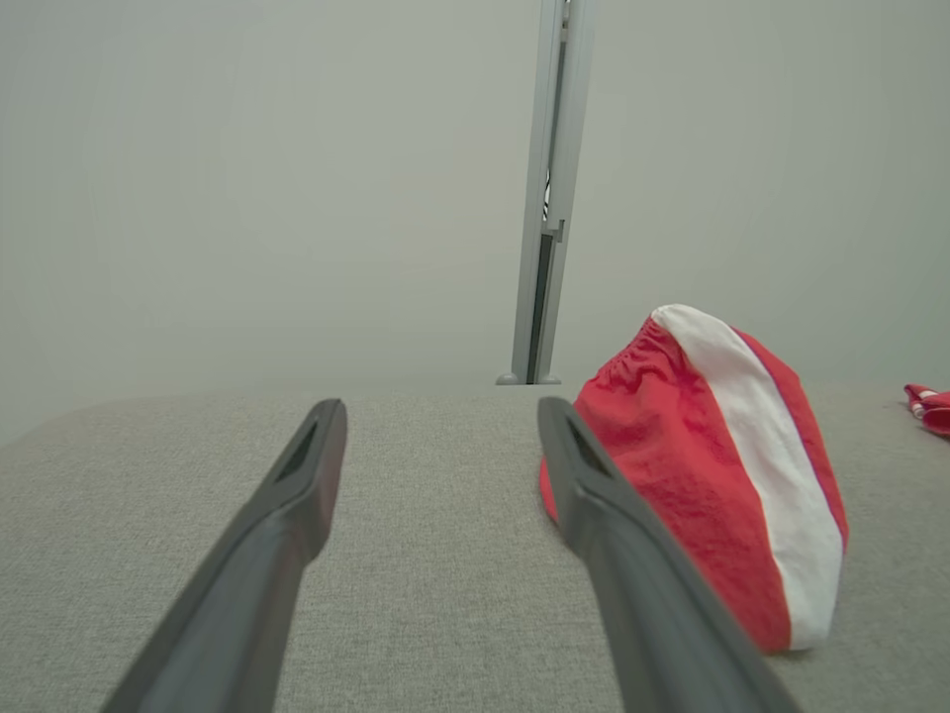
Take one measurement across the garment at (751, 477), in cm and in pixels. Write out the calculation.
Actual span ≈ 16.9 cm
Edge pixels: (638, 333), (838, 588)
Span in the image = √((838 − 638)² + (588 − 333)²) = 324 px
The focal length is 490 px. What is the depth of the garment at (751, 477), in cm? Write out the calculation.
Distance = focal length × actual span ÷ span in the image = 490 × 16.9 ÷ 324 = 25.6 cm
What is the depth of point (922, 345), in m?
0.895
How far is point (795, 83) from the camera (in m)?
0.703
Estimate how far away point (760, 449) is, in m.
0.251
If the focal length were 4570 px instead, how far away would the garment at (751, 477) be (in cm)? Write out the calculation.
Distance = focal length × actual span ÷ span in the image = 4570 × 16.9 ÷ 324 = 238.4 cm
